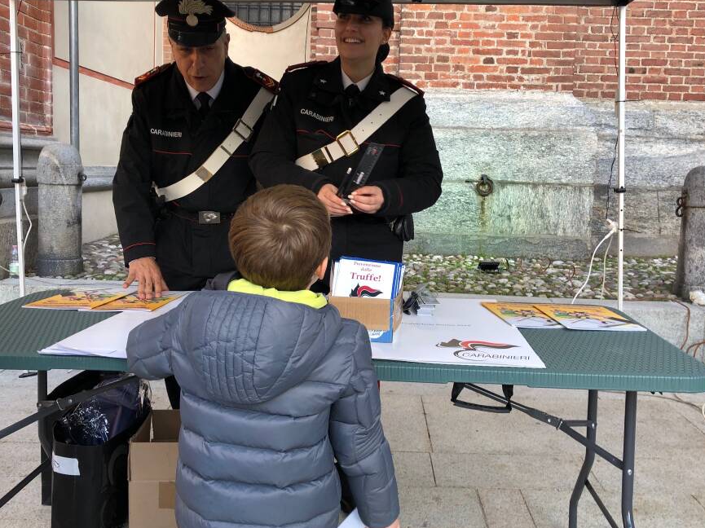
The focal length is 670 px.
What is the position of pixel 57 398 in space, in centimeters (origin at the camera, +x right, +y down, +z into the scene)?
(-99, 45, 228)

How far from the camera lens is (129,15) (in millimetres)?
9253

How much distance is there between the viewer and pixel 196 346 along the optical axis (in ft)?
4.42

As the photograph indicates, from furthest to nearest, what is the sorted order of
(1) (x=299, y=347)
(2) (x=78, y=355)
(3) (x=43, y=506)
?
(3) (x=43, y=506) → (2) (x=78, y=355) → (1) (x=299, y=347)

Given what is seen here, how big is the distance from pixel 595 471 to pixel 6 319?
252cm

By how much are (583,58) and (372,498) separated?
667cm

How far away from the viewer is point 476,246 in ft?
22.0

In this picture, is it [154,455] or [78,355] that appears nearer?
[78,355]

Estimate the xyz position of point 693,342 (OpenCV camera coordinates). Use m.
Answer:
(2.36, 0.54, 4.67)

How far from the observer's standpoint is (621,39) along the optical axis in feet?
11.2

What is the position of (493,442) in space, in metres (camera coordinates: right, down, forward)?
(0.72, 0.91, 3.45)

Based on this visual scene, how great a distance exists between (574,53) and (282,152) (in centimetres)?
542

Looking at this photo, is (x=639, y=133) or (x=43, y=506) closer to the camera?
(x=43, y=506)

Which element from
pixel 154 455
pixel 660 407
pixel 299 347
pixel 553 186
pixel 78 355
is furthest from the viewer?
pixel 553 186

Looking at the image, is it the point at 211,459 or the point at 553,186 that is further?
the point at 553,186

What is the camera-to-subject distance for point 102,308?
2.26 m

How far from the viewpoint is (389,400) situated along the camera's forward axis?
13.3 ft

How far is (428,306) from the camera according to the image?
2.28 m

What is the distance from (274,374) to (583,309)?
150 centimetres

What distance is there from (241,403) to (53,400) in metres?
1.12

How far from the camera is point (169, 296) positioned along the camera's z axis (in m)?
2.47

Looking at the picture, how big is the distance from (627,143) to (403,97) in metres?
5.32

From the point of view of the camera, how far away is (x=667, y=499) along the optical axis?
2845 mm
